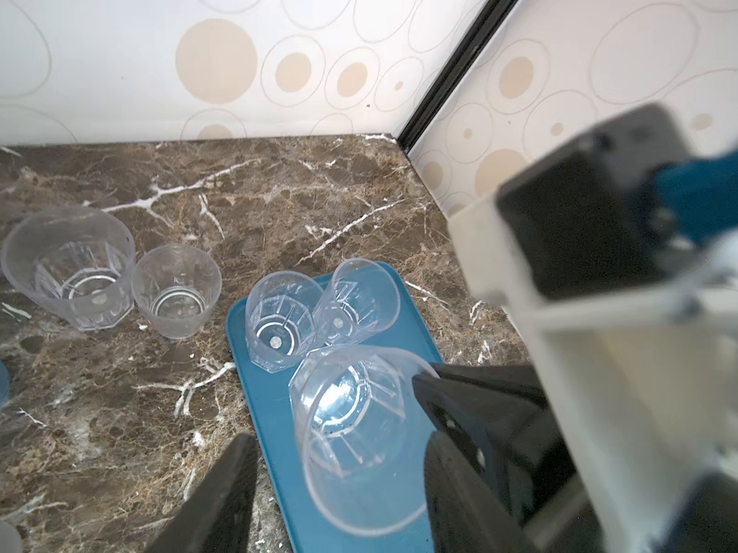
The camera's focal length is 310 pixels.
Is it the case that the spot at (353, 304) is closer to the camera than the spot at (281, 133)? yes
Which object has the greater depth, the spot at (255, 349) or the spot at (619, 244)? the spot at (255, 349)
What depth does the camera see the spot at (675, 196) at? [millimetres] around 67 mm
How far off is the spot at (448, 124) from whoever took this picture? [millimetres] around 672 mm
